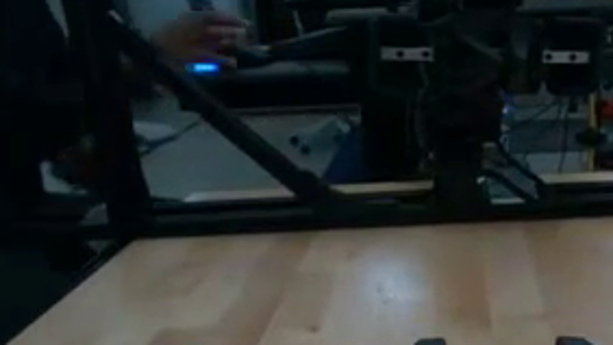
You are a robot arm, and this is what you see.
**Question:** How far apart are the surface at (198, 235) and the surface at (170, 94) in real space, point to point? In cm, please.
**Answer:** around 16.0 centimetres

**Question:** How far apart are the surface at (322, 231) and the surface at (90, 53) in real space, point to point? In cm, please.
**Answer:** around 28.7 centimetres

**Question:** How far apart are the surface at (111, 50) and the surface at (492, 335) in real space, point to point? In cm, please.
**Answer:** around 48.3 centimetres

